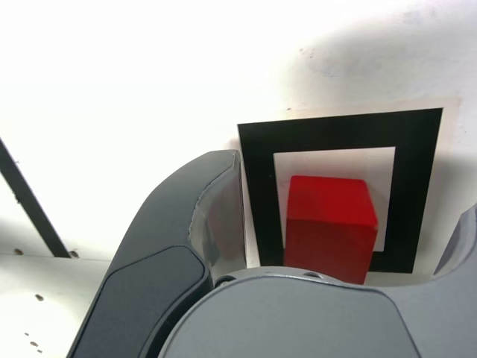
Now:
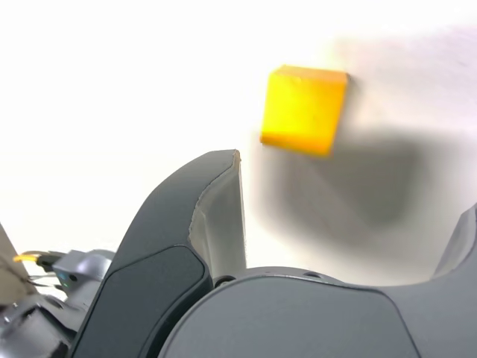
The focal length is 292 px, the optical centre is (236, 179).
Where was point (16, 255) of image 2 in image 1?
out of view
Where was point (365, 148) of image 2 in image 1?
out of view
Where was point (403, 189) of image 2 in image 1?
out of view
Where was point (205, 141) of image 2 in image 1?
out of view
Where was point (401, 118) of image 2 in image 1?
out of view
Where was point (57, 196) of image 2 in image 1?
out of view
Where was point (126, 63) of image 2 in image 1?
out of view
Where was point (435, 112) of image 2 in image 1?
out of view
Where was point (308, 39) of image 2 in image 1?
out of view
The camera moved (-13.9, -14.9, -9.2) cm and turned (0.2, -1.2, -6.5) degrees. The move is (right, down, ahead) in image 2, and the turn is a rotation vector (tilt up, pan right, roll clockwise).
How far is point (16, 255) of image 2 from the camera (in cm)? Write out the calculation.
Match in image 1: out of view, so can't triangulate
Depth by eye ≈ 39.4 cm
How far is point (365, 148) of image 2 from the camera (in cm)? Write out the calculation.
Match in image 1: out of view, so can't triangulate
Depth by eye ≈ 19.0 cm
